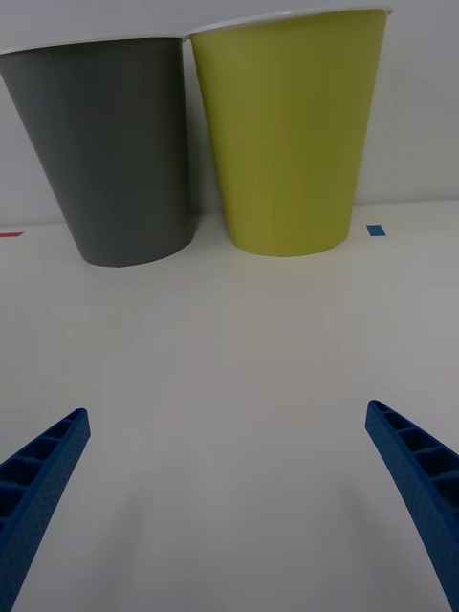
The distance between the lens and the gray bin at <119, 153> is 0.386 m.
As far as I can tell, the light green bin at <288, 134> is 0.363 m from the camera.
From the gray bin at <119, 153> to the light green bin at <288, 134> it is 0.173 m.
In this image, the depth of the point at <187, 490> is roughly 0.210 m.
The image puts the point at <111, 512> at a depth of 0.203 m.
